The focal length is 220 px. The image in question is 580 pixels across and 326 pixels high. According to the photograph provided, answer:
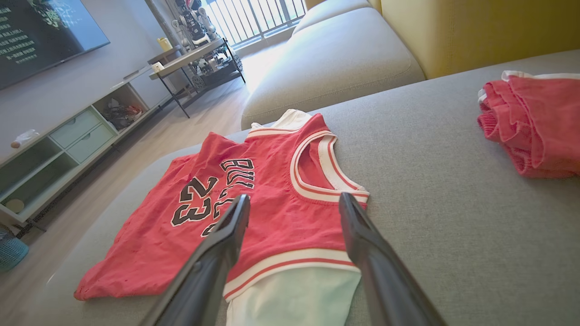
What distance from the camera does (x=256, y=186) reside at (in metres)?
0.34

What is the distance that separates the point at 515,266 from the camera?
6.59 inches

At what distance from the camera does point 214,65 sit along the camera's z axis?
9.481 ft

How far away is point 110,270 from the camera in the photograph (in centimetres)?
32.5

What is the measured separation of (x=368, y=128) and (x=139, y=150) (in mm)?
2295

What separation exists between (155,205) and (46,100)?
2459 mm

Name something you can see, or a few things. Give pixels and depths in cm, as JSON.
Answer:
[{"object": "garment", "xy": [272, 204], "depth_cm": 29.6}]

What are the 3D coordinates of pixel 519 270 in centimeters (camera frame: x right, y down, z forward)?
(17.5, 8.2, 16.5)

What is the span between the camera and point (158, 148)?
1897 millimetres

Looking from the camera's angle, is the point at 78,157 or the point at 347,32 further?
the point at 78,157

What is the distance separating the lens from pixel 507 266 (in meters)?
0.17

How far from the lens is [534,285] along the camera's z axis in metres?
0.16

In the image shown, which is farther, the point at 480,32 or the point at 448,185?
the point at 480,32

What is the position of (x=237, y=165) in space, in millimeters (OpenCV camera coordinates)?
(-90, 4, 382)

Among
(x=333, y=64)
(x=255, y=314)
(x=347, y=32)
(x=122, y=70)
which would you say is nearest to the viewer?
(x=255, y=314)

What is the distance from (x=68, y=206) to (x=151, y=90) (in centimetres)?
141.1

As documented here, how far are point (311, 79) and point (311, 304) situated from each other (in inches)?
25.06

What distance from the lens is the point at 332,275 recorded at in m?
0.21
